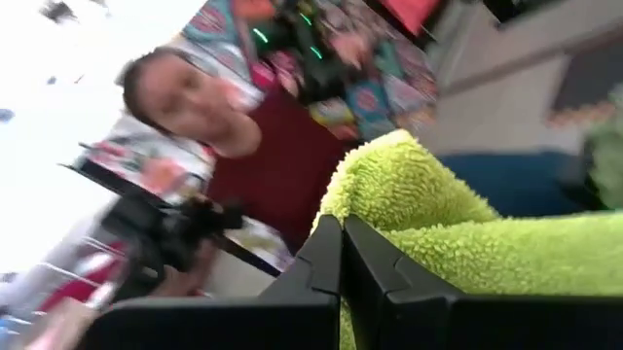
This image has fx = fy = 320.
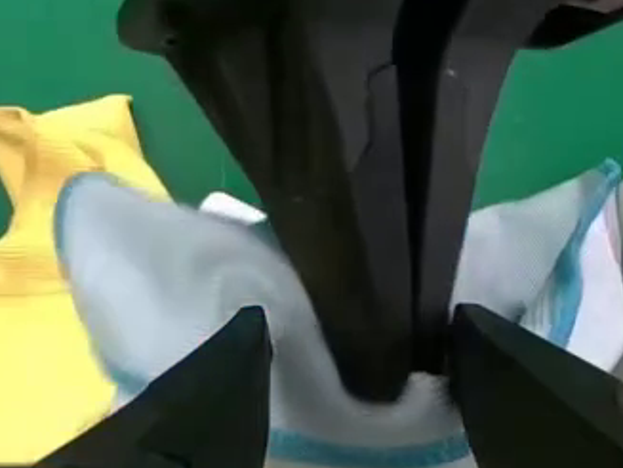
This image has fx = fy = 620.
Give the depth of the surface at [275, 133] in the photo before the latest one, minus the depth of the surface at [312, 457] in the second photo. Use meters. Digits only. 0.58
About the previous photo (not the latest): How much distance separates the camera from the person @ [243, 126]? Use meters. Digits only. 0.67
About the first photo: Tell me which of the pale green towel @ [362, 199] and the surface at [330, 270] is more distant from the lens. pale green towel @ [362, 199]
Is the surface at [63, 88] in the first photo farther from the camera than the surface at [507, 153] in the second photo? Yes
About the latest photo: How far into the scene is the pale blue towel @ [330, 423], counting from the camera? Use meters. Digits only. 0.11
